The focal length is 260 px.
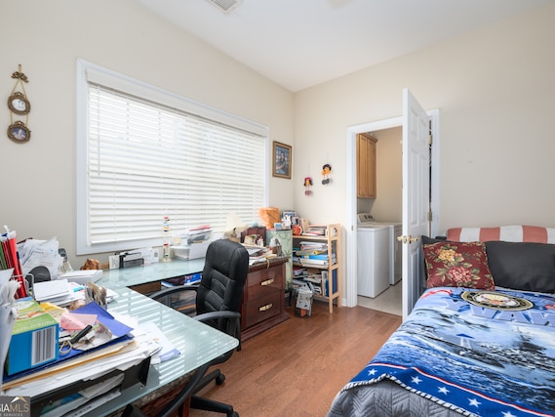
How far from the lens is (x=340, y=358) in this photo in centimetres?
205

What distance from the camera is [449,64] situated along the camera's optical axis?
8.28ft

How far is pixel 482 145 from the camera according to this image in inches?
93.1

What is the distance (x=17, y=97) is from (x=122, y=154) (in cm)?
64

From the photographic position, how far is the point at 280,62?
2.94m

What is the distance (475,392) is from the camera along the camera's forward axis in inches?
32.5

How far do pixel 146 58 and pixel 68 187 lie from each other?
47.2 inches

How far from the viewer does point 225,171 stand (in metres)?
2.85

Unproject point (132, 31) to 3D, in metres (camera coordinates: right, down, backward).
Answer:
(-1.13, -1.38, -2.08)

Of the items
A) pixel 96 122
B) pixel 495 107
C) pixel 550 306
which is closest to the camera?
pixel 550 306

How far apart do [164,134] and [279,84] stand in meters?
1.79

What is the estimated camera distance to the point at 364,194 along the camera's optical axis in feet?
13.8

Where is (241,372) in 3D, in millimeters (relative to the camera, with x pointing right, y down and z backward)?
(-254, 1162, -1880)

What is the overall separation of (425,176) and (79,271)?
2.85 meters

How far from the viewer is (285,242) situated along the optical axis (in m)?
3.00

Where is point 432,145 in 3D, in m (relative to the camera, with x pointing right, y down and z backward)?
(1.54, -0.62, -2.62)

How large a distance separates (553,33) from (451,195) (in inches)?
56.7

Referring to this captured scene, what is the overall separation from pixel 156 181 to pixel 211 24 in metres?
1.45

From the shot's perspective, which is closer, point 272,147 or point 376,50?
point 376,50

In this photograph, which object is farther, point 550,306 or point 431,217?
point 431,217

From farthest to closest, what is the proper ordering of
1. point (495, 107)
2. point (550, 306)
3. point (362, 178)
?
1. point (362, 178)
2. point (495, 107)
3. point (550, 306)

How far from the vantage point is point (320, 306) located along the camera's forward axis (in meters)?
3.19

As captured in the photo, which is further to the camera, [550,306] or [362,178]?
[362,178]
